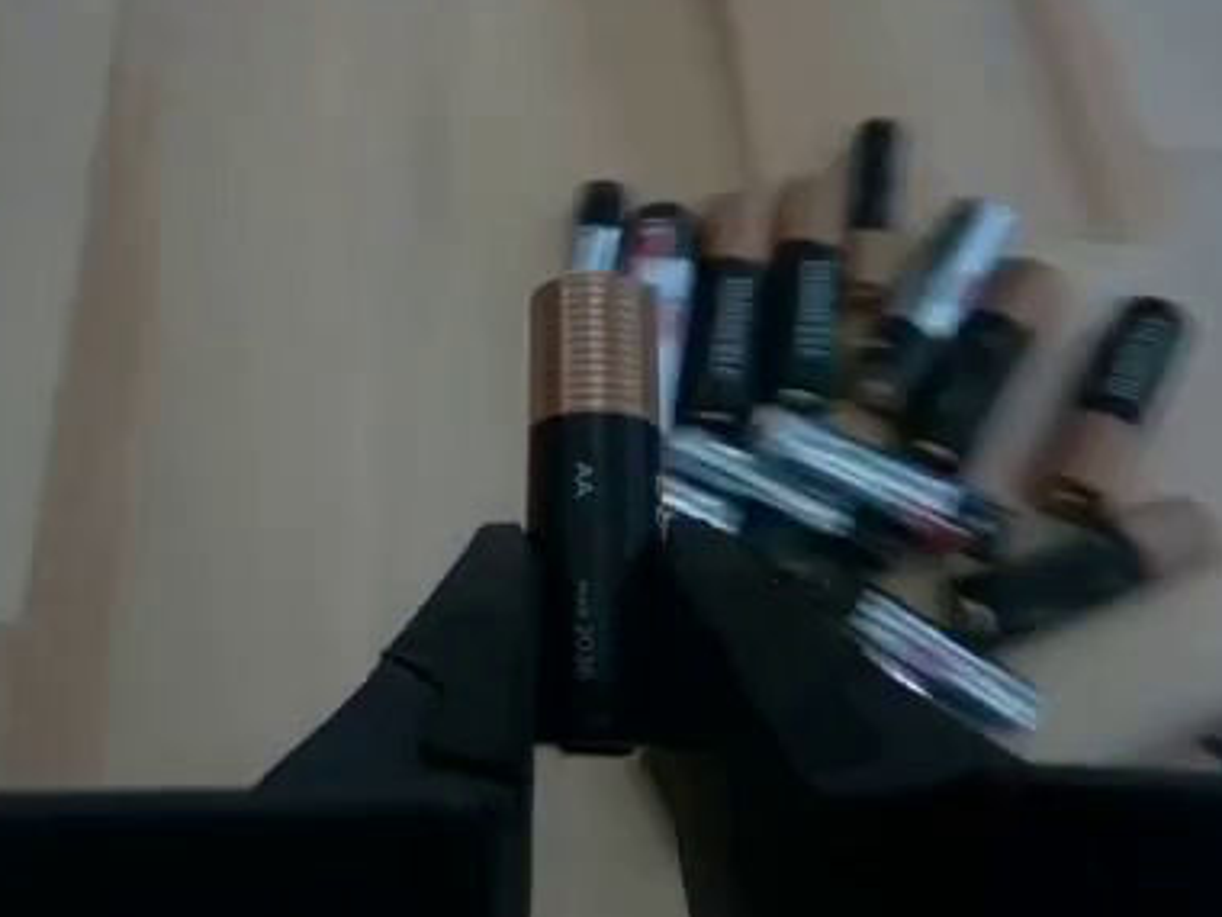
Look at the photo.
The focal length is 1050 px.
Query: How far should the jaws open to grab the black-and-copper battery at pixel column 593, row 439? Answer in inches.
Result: 0.5 inches
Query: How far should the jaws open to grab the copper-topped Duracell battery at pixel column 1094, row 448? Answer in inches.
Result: 0.5 inches
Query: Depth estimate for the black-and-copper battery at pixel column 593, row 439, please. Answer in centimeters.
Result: 10.2 centimeters
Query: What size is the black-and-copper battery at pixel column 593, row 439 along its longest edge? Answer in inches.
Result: 1.8 inches
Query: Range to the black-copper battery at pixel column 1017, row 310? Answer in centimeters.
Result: 20.0 centimeters
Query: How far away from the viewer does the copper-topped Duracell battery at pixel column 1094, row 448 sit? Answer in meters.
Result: 0.192 meters
